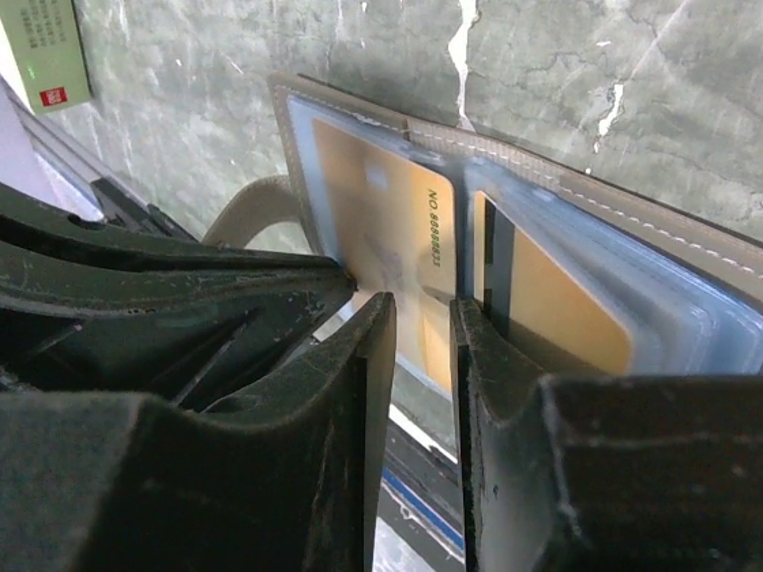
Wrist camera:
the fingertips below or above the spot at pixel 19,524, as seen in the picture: above
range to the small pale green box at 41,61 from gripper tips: 11 inches
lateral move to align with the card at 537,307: 1 inch to the right
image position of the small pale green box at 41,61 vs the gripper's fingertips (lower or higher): higher
